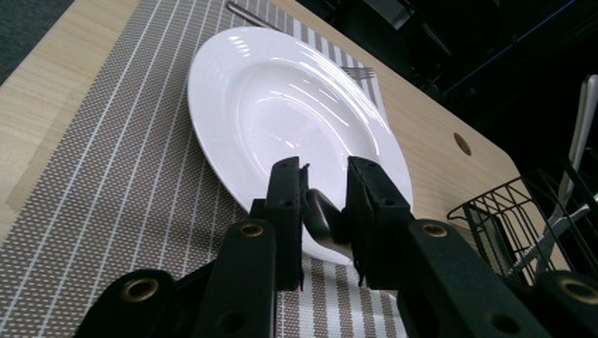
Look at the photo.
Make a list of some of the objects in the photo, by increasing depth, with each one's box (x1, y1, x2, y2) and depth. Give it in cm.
- gray placemat: [0, 0, 405, 337], 16.9 cm
- white plate: [188, 27, 413, 210], 25.9 cm
- metal fork: [226, 1, 375, 80], 41.8 cm

